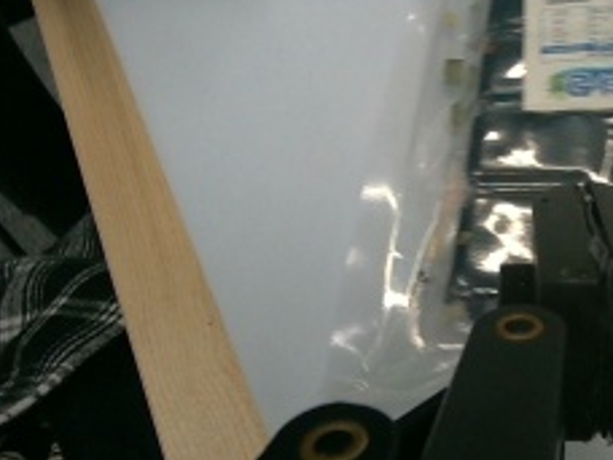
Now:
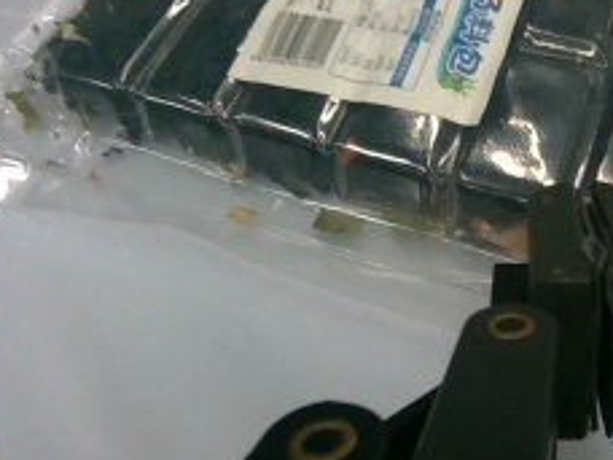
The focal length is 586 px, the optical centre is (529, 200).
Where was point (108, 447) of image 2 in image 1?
hidden
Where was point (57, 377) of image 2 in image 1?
[299, 353]
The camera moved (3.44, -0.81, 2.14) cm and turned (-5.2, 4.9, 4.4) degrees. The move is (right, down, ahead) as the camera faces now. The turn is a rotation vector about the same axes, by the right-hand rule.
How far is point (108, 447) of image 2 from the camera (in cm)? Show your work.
In image 1: hidden, so can't triangulate
Depth: about 12.3 cm
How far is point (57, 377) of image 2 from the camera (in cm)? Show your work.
In image 1: (299, 353)
Lens distortion: small
With the camera's turn undone = (299, 353) rotated by (5.2, -4.9, -4.4) degrees = (255, 321)
Shift in x = 255 - 57 = 198 px
Pixels from centre = 255 - 529 = -274 px
Depth = (focal length * move right - pixels from centre * move ahead) / shift = (586 * 3.44 - (-274) * 2.14) / 198 = (2015.84 - (-586.36)) / 198 = 2602.2 / 198 = 13.1 cm
